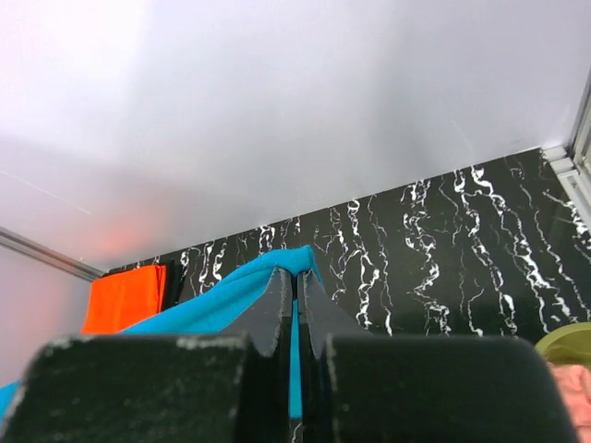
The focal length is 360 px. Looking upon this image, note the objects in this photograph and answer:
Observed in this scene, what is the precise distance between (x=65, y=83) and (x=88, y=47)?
0.079 meters

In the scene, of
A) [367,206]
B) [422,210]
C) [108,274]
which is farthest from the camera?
[108,274]

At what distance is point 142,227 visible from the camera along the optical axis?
85.1cm

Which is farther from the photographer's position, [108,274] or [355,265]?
[108,274]

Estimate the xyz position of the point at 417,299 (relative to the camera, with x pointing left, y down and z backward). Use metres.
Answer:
(-0.211, 0.132, -0.641)

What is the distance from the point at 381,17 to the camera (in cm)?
47.5

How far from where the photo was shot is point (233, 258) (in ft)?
2.827

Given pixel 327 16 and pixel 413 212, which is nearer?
pixel 327 16

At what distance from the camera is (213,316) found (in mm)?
193

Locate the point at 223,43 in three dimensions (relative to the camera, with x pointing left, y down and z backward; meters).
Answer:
(0.103, -0.249, -0.493)

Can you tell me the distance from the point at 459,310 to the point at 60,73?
2.353ft

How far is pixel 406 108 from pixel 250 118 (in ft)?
0.857

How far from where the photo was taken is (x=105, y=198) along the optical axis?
756mm

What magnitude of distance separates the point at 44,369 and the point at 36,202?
2.953 feet

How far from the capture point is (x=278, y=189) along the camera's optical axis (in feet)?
2.499

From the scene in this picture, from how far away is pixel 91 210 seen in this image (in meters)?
0.788

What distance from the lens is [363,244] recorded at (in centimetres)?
73.8

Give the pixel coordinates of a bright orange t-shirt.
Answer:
[125, 297]
